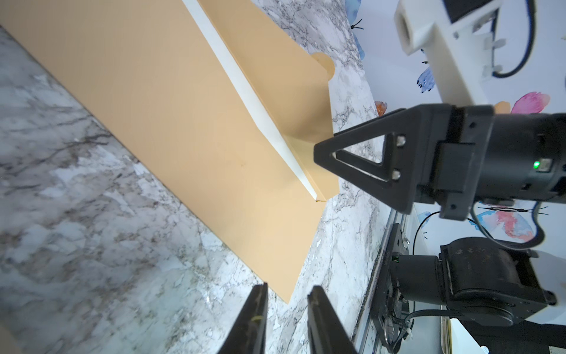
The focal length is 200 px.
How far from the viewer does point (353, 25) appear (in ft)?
1.634

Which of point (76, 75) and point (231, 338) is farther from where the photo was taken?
point (76, 75)

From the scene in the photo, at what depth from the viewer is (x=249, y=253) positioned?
0.472ft

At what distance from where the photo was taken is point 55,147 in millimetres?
84

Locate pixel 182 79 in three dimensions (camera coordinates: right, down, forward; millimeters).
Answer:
(-68, -62, 130)

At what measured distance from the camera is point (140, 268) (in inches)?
3.82

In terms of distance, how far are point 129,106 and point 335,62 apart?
328 millimetres

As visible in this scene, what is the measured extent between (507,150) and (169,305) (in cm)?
19.5

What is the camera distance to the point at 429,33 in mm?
119

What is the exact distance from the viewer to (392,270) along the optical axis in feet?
0.999

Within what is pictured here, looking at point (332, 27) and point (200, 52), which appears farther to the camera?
point (332, 27)

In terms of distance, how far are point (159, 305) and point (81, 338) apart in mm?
28

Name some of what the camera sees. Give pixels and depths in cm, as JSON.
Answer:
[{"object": "tan envelope", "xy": [153, 106], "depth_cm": 11.4}]

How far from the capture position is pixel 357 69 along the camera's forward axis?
1.399 feet

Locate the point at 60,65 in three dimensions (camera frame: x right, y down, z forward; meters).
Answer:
(-0.101, -0.048, 0.089)

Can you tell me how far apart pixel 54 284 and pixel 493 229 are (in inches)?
29.50

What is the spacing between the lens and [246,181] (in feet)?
0.503

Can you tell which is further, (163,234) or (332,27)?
(332,27)
